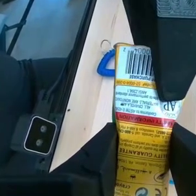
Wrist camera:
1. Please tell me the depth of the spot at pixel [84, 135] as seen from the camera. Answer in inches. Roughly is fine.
About 11 in.
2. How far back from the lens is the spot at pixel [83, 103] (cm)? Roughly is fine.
About 31 cm.
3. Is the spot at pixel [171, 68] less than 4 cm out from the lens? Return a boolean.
False
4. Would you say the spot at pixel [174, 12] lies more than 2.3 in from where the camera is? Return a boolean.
True
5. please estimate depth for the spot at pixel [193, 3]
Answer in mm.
About 72 mm.
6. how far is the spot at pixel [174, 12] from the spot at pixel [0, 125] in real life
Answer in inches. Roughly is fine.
About 23 in.
